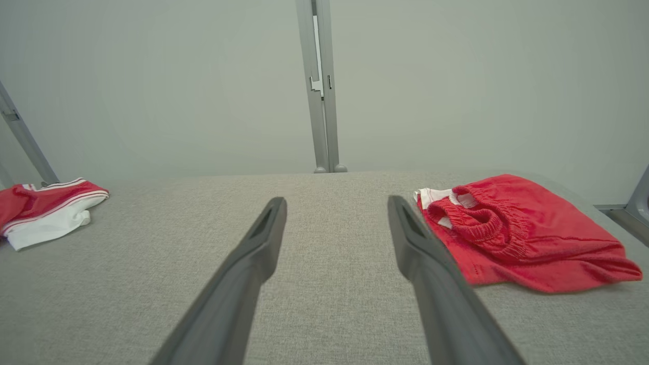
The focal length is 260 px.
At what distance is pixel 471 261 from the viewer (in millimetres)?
224

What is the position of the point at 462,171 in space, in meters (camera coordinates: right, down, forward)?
(0.231, -0.018, 0.422)

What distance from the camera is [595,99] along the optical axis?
22.56 inches

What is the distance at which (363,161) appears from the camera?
2.329ft

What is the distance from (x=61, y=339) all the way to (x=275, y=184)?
0.285m

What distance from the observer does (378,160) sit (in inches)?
27.71

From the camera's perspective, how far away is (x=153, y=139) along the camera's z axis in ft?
2.316

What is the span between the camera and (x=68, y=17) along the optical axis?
1.843ft

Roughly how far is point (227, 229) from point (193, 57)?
1.618ft

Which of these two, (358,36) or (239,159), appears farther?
(239,159)

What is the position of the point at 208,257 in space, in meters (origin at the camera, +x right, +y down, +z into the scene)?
(-0.123, 0.080, 0.272)

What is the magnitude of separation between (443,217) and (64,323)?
0.379 meters

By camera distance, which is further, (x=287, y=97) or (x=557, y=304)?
(x=287, y=97)

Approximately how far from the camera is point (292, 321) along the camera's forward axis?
20.9 centimetres

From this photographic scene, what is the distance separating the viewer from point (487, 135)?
2.108ft

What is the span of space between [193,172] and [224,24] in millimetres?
411

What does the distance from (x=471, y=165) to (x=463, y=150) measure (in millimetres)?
54

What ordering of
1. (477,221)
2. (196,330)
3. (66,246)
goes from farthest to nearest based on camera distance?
(66,246) > (477,221) > (196,330)

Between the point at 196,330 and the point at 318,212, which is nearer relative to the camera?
the point at 196,330

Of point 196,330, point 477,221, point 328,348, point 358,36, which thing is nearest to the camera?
point 196,330

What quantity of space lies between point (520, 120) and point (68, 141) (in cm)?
123.3

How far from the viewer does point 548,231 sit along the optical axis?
0.714ft

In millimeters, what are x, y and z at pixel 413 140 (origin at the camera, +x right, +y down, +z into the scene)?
(234, -109, 666)
